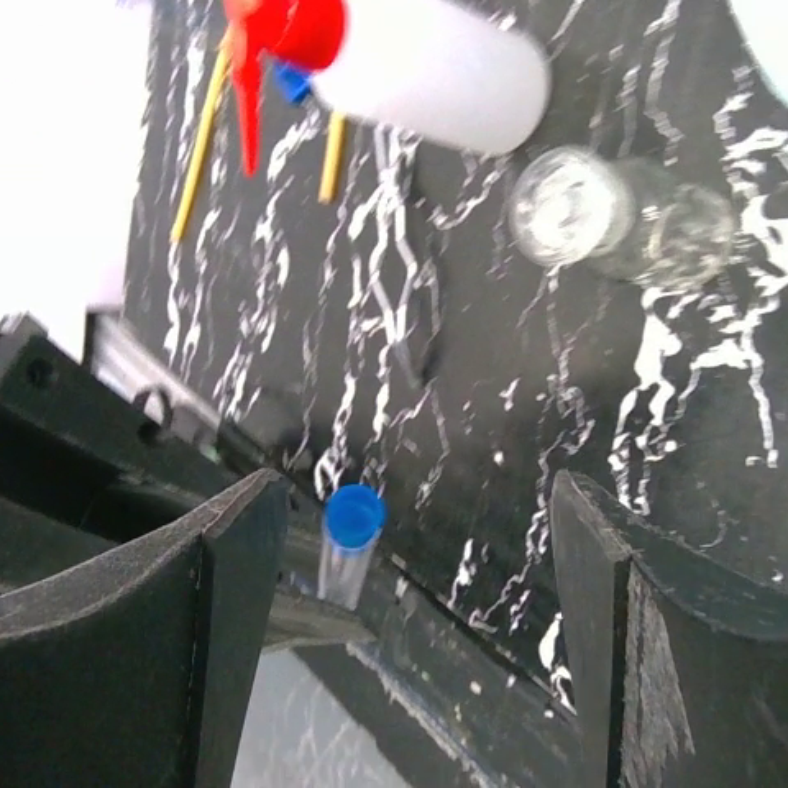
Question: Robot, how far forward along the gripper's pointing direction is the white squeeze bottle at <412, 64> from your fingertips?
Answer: The white squeeze bottle at <412, 64>: 20.1cm.

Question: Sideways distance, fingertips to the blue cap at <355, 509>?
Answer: It's 1.3cm left.

